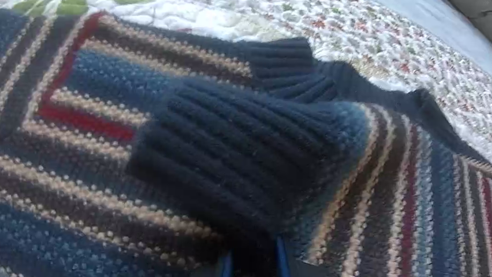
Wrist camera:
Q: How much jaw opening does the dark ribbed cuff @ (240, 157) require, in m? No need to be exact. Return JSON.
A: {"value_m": 0.08}
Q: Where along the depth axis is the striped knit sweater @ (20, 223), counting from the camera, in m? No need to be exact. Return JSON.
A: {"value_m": 0.10}
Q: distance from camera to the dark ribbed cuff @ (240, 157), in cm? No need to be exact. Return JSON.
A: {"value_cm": 11}
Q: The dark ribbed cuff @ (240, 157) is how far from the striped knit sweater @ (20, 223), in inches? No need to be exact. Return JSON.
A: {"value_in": 4}
